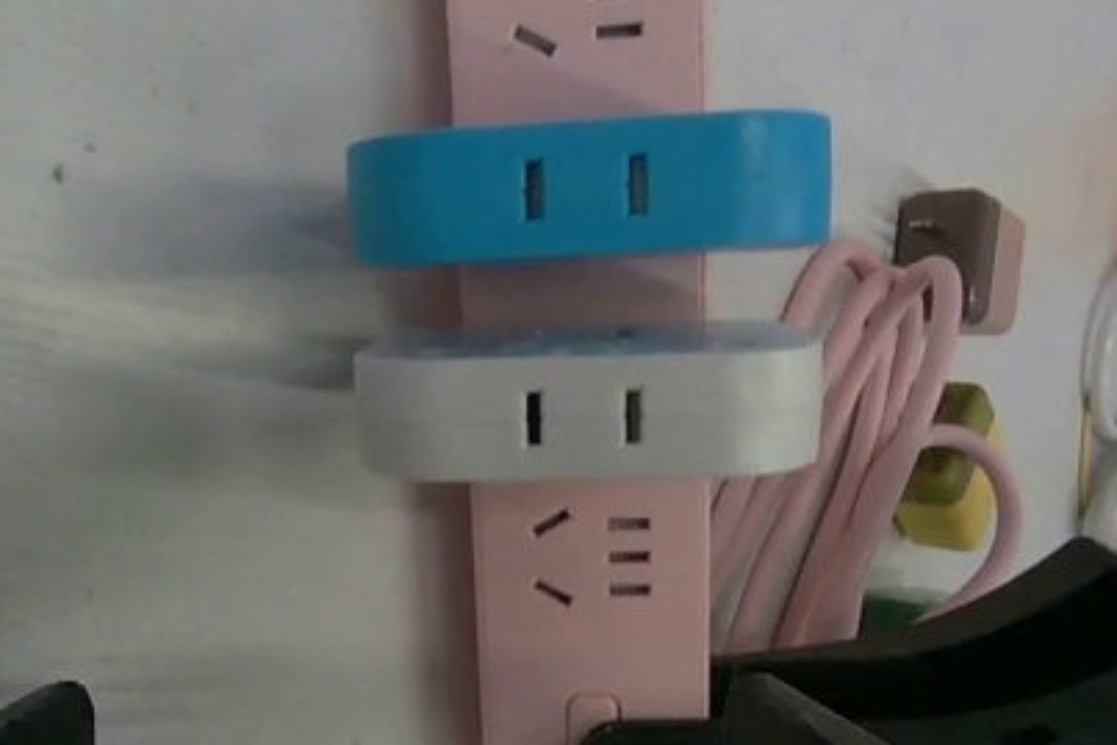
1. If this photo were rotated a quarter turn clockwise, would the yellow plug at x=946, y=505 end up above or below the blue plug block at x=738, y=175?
Below.
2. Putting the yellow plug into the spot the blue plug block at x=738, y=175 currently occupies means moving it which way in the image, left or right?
Left.
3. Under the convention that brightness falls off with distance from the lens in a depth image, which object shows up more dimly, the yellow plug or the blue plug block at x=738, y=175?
The yellow plug.
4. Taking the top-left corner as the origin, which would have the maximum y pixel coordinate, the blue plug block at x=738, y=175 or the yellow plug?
The yellow plug.
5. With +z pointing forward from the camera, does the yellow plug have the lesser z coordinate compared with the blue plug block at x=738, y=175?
No.
